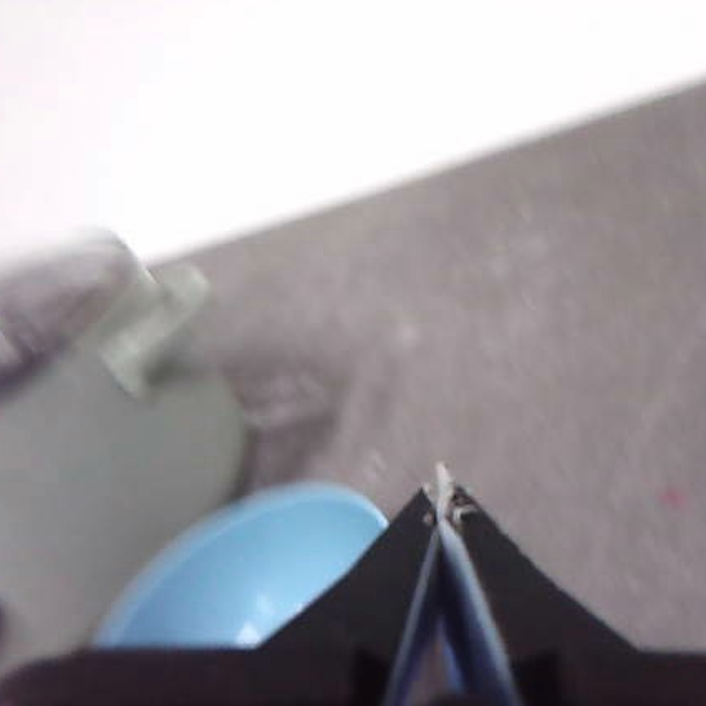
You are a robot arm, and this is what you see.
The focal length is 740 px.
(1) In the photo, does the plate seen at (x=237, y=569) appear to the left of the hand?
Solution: yes
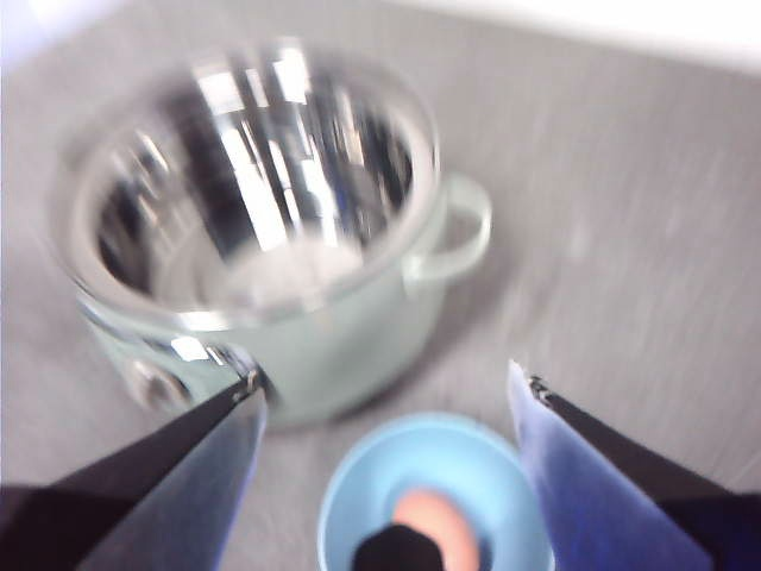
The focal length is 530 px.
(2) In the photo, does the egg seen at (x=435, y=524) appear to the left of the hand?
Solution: no
